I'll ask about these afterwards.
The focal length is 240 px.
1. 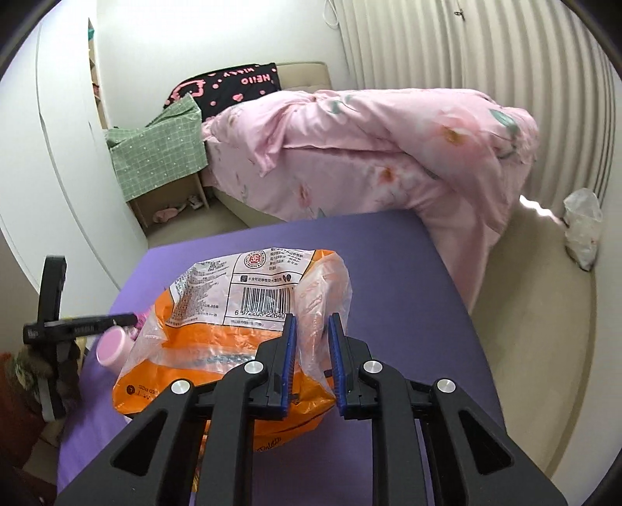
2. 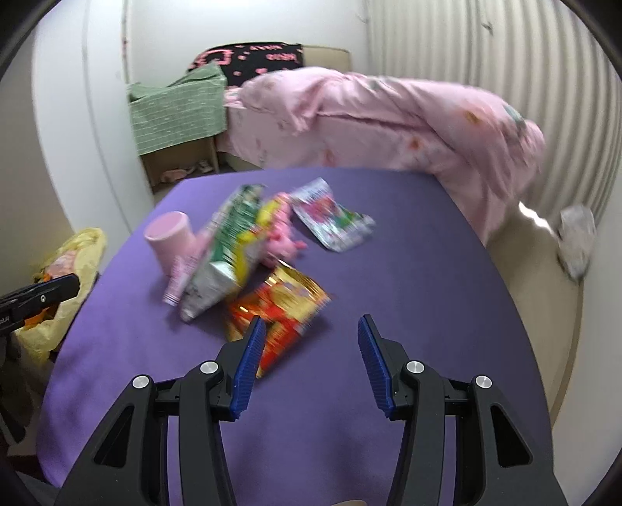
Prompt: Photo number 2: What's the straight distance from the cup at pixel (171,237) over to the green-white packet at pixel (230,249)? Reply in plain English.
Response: Estimated: 6.8 cm.

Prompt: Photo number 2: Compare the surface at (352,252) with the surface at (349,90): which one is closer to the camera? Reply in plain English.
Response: The surface at (352,252) sits closer.

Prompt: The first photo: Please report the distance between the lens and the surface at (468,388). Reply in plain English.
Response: About 15.8 cm from the camera.

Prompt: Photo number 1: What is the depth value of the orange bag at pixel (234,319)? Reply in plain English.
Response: It's roughly 13.3 cm from the lens.

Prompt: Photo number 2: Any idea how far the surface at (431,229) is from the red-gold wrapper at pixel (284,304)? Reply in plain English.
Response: It comes to 22.2 cm.

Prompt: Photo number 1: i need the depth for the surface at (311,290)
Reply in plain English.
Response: Depth: 12.9 cm.

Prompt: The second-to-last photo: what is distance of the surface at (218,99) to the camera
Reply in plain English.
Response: Estimated at 152.6 cm.

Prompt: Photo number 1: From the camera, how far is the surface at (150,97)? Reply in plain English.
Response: Around 128.9 cm.

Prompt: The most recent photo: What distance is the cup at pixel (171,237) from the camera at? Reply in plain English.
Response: About 20.0 cm.

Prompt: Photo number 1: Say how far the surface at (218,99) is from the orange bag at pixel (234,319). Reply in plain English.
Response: Looks like 206.4 cm.

